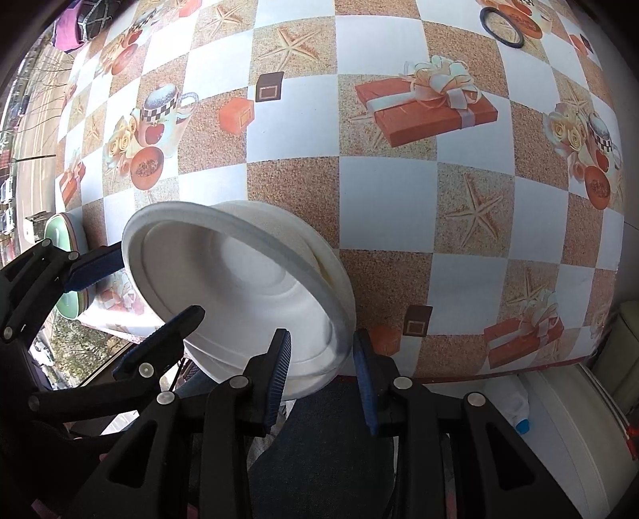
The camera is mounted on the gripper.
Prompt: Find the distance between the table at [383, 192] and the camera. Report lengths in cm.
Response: The table at [383, 192] sits about 14.7 cm away.

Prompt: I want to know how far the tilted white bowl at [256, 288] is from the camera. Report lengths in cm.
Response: The tilted white bowl at [256, 288] sits about 15.1 cm away.

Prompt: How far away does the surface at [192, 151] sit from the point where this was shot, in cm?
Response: The camera is 15.8 cm from the surface at [192, 151].

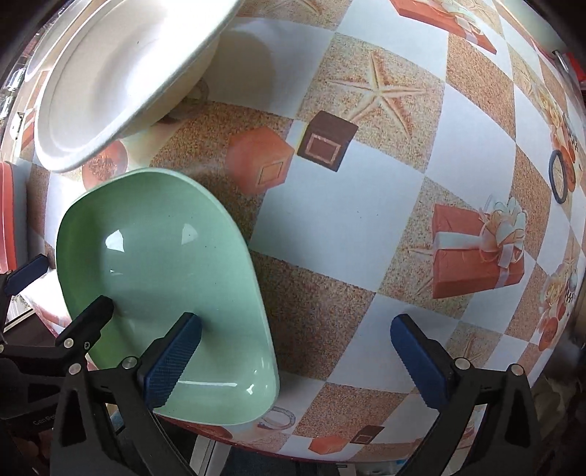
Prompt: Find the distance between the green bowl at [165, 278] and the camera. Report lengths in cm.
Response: The green bowl at [165, 278] sits about 10.7 cm away.

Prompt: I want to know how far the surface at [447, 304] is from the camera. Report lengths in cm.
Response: The surface at [447, 304] sits about 10.6 cm away.

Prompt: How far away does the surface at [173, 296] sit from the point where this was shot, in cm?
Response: The camera is 10.9 cm from the surface at [173, 296].

